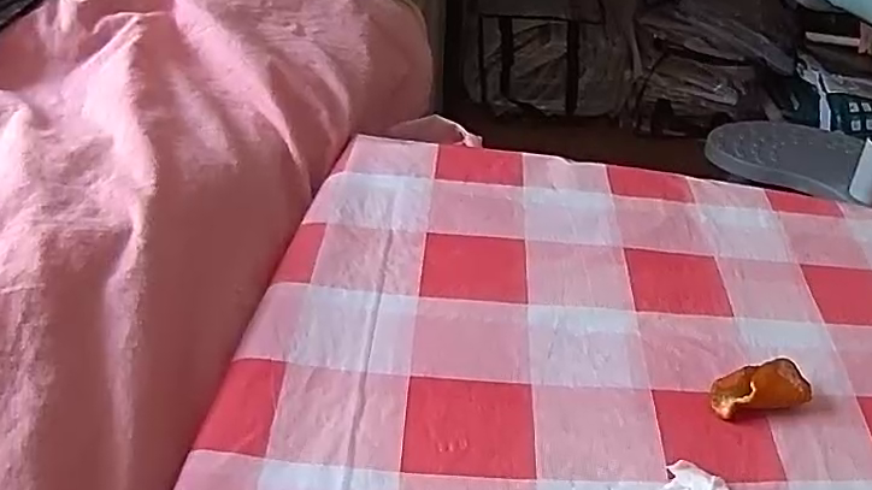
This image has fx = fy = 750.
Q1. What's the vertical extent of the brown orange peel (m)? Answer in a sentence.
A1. It stands 0.017 meters high.

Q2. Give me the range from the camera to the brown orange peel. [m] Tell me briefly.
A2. Looks like 0.330 meters.

